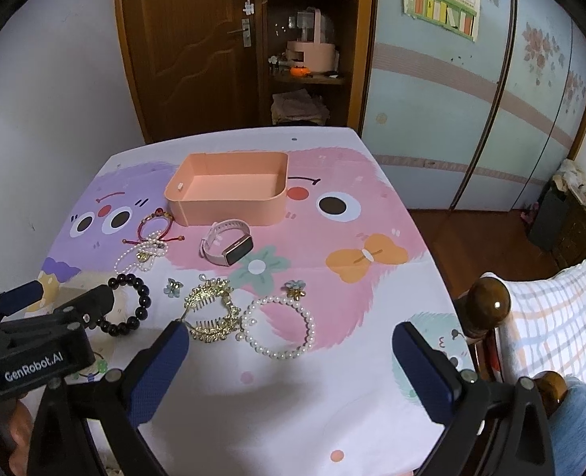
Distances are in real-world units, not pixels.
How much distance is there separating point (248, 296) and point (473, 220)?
1709mm

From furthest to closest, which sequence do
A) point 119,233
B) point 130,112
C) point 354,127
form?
point 130,112
point 354,127
point 119,233

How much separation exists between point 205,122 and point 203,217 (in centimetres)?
144.6

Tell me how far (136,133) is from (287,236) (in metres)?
1.616

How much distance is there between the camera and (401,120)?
0.922 meters

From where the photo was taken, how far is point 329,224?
13.21 inches

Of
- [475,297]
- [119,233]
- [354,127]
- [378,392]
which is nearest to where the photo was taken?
[378,392]

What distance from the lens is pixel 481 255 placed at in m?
1.155

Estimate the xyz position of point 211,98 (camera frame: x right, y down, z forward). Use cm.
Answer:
(-52.0, -91.0, 133.1)

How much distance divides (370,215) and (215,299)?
9.69 inches

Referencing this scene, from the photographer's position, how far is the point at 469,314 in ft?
1.283

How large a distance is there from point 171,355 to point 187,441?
163 mm

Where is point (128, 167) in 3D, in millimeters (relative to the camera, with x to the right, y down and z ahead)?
(-386, -174, 466)

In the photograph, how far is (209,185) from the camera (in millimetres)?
393

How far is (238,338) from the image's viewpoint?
0.226 m

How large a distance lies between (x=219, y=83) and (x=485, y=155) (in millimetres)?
1662

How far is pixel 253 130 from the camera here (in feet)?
1.791

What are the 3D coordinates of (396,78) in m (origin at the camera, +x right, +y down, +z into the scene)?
(0.417, -0.652, 0.766)

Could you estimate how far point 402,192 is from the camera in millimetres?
1247

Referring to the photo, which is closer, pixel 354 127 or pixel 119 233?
pixel 119 233

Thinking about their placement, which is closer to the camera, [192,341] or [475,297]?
[192,341]

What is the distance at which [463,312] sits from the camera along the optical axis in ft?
1.360

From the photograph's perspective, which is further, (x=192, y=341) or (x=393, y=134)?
(x=393, y=134)
